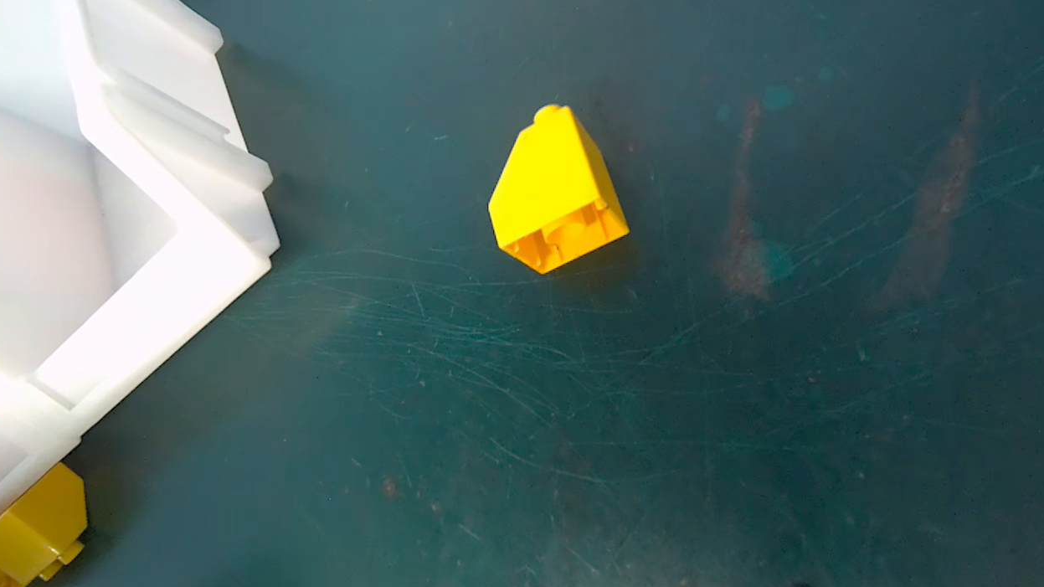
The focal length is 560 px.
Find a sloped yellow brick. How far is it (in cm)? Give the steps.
Pixel: (557, 191)
Opposite edges: (519, 135), (577, 258)
Size in pixels = sqrt((577 - 519)**2 + (258 - 135)**2) = 136 px
Actual size ~ 4.0 cm
Depth = focal length * actual size / size in pixels = 560 * 4.0 / 136 = 16.5 cm
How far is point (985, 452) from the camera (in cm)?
12.9
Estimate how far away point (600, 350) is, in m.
0.173
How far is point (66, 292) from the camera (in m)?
0.262
